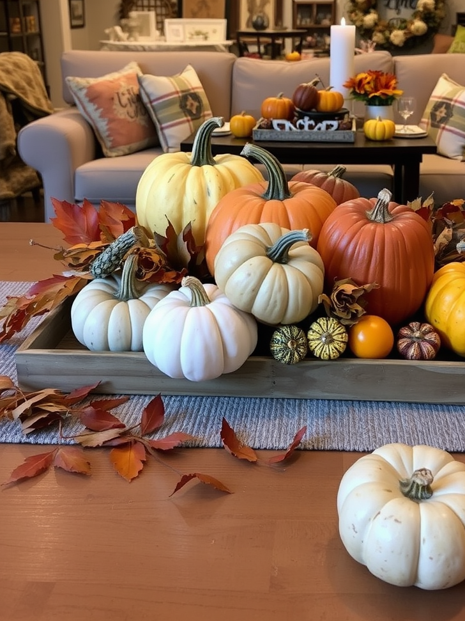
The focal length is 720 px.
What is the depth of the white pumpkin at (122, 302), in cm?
85.7
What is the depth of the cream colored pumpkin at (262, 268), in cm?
80.4
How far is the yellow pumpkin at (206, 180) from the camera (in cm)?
102.9
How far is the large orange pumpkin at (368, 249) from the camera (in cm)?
89.2
